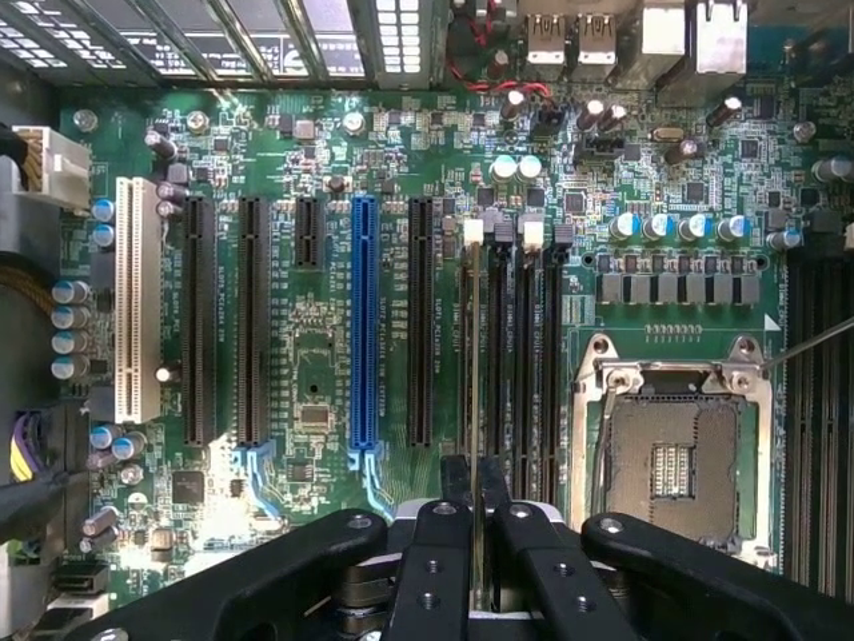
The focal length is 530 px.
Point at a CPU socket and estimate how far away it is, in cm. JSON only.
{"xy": [674, 469], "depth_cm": 19.6}
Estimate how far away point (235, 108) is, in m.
0.193
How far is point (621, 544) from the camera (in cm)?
9.8
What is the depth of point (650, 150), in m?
0.195
